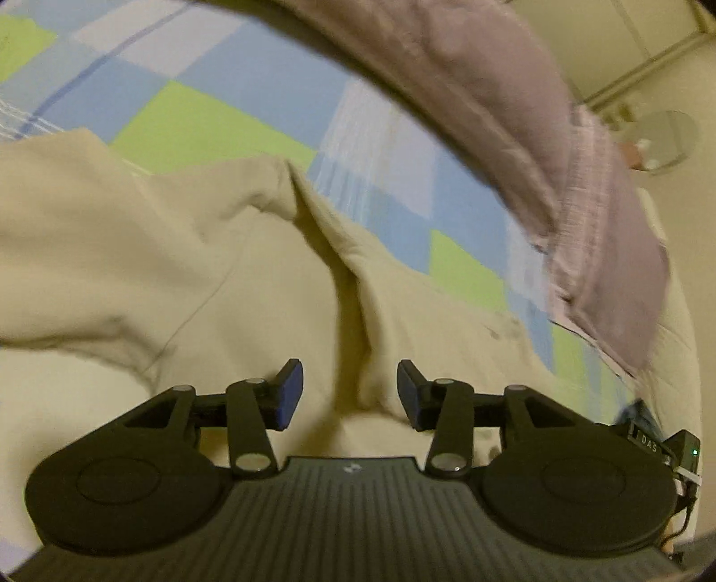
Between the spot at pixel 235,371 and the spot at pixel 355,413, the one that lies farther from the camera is the spot at pixel 355,413.
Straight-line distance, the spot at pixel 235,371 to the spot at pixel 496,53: 19.9 inches.
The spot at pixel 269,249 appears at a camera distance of 8.7 inches.
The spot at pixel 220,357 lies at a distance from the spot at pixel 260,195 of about 4.6 inches.
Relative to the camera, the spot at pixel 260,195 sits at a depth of 8.9 inches.
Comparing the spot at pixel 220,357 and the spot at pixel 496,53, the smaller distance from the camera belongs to the spot at pixel 220,357.
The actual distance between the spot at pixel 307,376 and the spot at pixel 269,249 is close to 3.5 inches.
